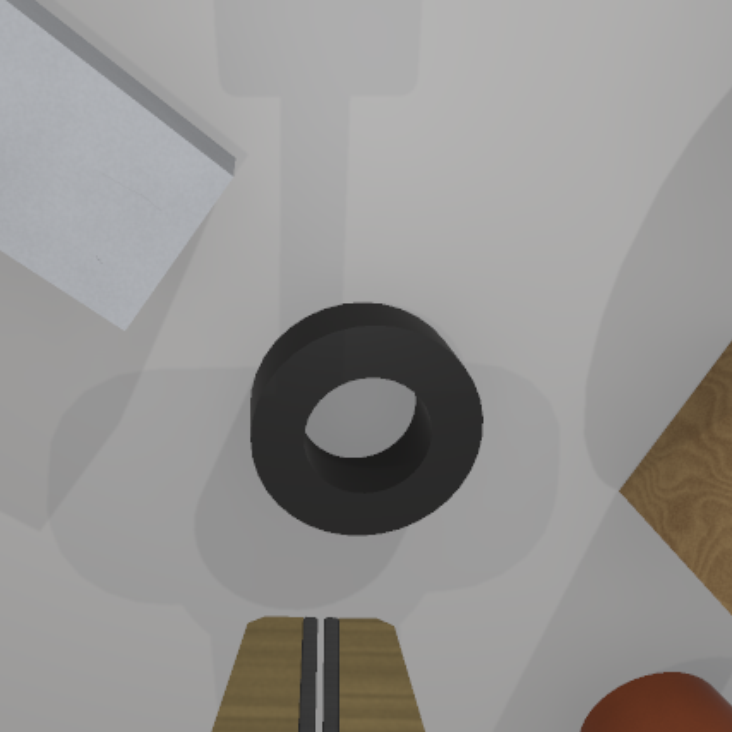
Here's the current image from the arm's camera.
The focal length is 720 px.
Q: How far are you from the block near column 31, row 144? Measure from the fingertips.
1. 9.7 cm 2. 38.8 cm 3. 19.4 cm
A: 1
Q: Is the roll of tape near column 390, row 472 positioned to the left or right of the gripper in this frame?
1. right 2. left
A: 1
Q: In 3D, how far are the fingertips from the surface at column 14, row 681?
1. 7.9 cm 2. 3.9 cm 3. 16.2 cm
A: 3
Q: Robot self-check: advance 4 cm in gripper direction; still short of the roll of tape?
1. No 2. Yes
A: 2
